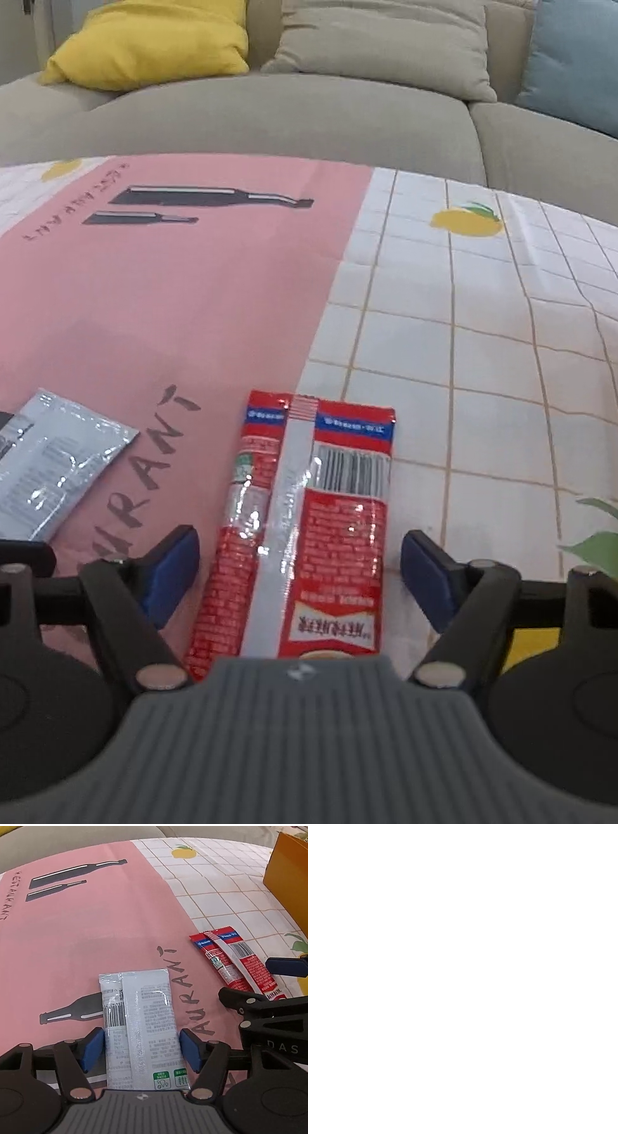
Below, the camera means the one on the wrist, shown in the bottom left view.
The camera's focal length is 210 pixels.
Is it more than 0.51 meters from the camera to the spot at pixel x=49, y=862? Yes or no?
no

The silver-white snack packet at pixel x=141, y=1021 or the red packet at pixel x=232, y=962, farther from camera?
the red packet

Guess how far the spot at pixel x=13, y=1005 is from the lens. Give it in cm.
16.8 centimeters

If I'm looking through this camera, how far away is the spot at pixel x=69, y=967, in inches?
7.7 inches

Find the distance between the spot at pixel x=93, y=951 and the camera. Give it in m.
0.207 meters

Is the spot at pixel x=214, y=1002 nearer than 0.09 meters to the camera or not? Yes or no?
no

